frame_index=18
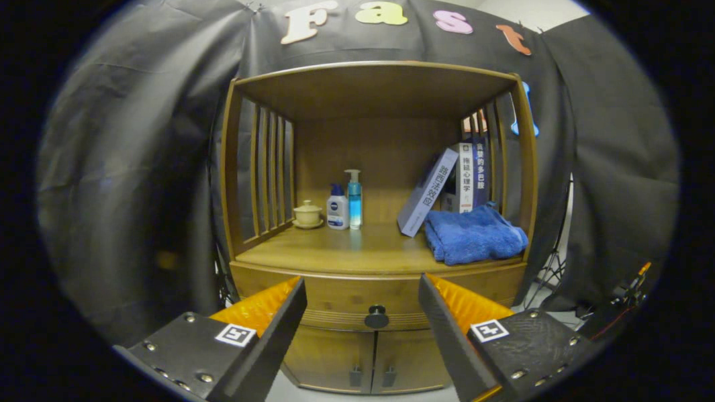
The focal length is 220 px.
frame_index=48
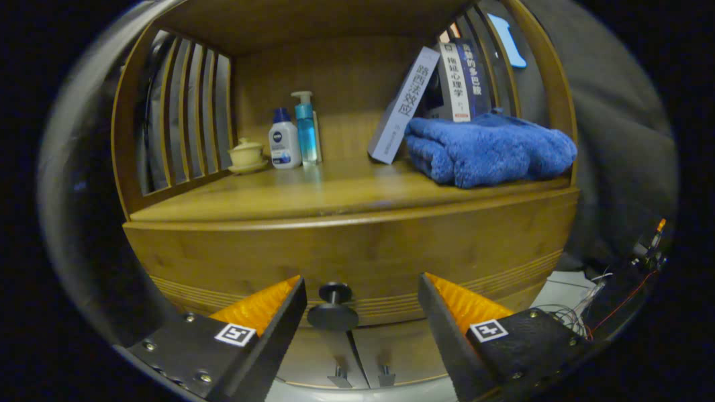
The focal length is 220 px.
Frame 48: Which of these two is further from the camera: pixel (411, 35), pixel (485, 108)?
pixel (411, 35)
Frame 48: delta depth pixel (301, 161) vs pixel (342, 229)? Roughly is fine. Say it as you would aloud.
thirty centimetres
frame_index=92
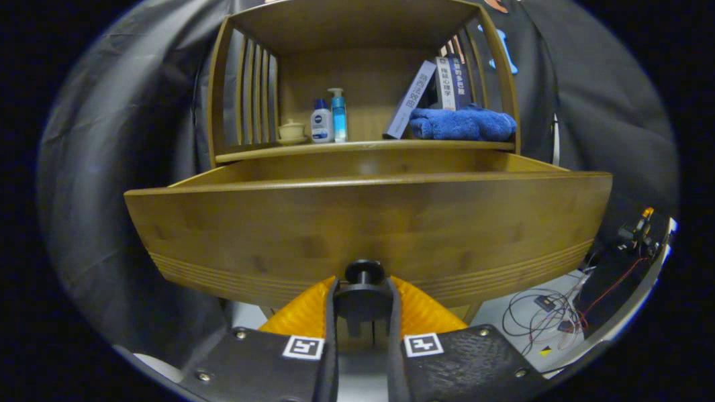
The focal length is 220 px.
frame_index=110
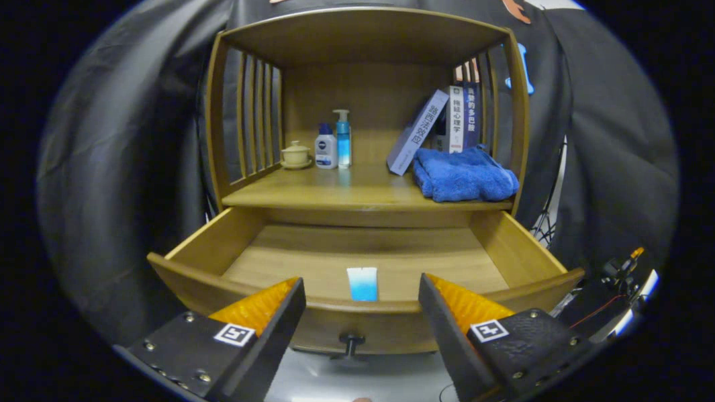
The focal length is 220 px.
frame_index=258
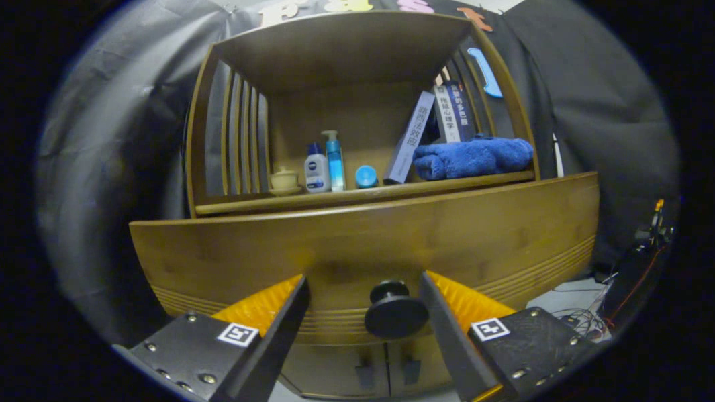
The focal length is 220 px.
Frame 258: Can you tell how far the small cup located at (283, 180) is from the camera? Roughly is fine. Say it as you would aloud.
fifty-three centimetres
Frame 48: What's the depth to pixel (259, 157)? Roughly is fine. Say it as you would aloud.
forty-three centimetres
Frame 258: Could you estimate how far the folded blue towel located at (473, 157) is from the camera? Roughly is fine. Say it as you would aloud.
twenty-nine centimetres
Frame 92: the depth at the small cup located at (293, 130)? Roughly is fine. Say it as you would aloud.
fifty-seven centimetres
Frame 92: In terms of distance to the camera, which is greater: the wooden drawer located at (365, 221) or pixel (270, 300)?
pixel (270, 300)
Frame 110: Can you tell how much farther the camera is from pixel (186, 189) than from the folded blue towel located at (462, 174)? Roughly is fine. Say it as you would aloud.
thirty-one centimetres
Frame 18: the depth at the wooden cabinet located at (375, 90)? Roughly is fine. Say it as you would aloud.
forty-four centimetres
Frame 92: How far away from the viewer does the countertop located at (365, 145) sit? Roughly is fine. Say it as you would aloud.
thirty-four centimetres
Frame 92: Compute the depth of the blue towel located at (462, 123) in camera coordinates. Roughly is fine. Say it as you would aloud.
thirty-two centimetres
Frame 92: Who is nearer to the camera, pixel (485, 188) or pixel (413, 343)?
pixel (413, 343)
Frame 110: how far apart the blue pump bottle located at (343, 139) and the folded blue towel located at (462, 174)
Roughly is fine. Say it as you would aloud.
thirty-six centimetres
